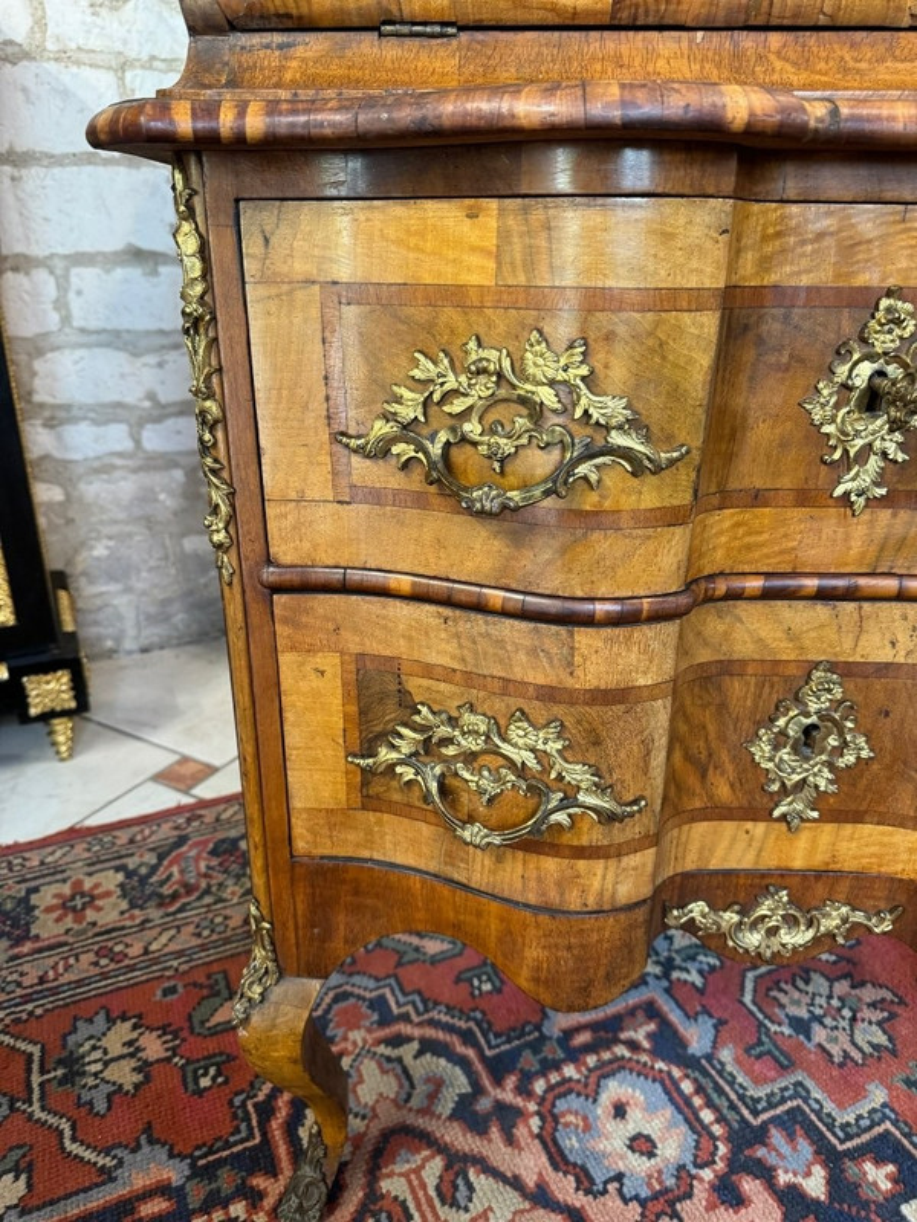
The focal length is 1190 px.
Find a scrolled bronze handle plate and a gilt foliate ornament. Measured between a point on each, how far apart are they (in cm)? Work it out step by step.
Scrolled bronze handle plate: at (524, 425), depth: about 63.9 cm
Gilt foliate ornament: at (204, 368), depth: about 67.3 cm
Offset across the image: about 18.3 cm
Depth offset = 67.3 - 63.9 = 3.4 cm
Straight-line distance = sqrt(offset across the image^2 + depth offset^2) = sqrt(18.3^2 + 3.4^2) = 18.6 cm
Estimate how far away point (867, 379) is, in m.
0.65
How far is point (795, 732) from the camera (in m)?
0.75
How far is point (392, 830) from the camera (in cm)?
79.1
